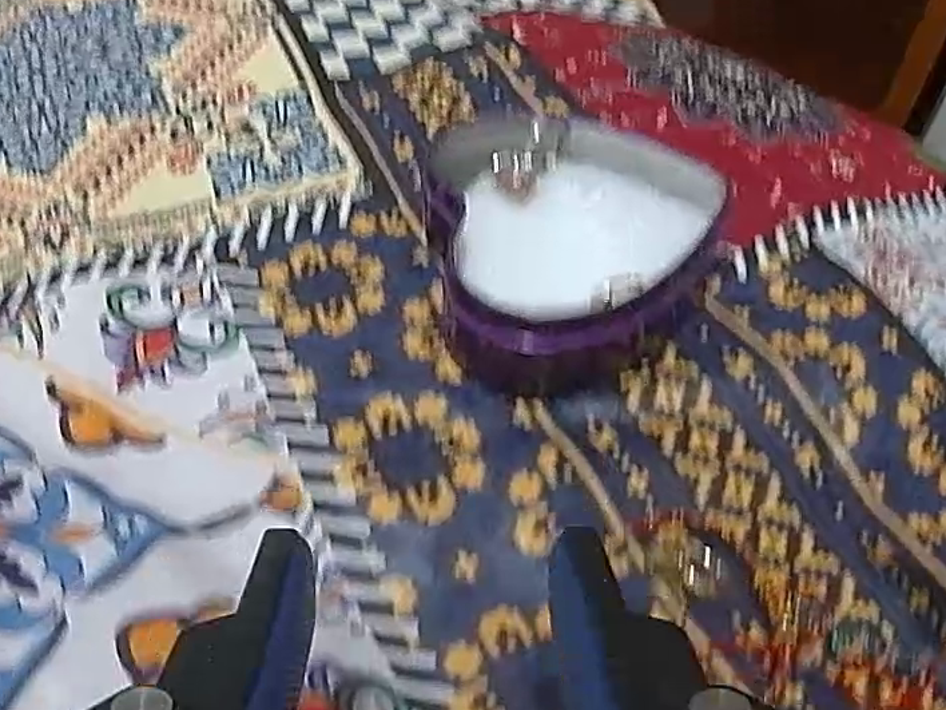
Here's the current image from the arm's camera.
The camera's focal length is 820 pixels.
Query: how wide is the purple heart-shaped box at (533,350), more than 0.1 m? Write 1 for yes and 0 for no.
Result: 0
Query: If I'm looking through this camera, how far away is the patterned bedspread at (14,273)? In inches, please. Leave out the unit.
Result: 10.2
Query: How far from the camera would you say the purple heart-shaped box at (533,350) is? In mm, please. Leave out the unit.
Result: 221
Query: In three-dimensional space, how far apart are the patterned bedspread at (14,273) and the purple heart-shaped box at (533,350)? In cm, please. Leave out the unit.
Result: 18.0
